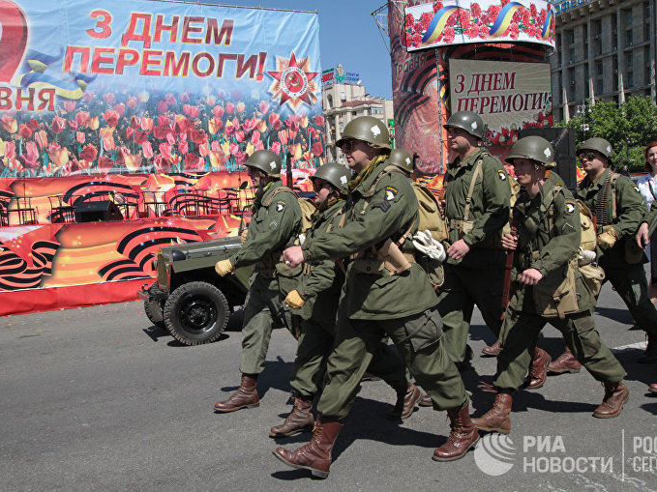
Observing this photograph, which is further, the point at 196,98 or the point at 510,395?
the point at 196,98

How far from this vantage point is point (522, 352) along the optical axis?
426cm

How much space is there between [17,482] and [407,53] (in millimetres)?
26396

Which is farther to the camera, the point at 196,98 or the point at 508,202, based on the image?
the point at 196,98

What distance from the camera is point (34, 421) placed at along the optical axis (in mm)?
4881

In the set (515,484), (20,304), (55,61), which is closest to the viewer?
(515,484)

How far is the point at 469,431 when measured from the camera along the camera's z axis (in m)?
3.83

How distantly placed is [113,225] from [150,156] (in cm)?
1178

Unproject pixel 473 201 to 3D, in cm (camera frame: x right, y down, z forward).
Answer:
(113, -35, 483)

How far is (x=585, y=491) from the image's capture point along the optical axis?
3.31 metres

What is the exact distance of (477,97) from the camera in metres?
27.4

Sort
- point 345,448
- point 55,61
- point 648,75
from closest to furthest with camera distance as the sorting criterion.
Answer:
point 345,448 < point 55,61 < point 648,75

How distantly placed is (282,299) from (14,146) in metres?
18.4

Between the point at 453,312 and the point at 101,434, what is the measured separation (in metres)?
2.78

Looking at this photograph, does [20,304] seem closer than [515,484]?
No

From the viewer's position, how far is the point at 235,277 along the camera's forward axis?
25.5 feet

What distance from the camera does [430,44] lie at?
26566 mm

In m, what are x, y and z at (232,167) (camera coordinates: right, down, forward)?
(-3.57, -2.93, 23.19)

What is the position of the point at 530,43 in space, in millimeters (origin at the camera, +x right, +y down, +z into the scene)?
(9198, -9238, 28060)

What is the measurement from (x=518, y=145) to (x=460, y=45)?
24651 millimetres

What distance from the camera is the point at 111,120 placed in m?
21.4

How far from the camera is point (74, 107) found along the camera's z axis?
20.8m

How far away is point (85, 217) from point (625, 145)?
49.4m
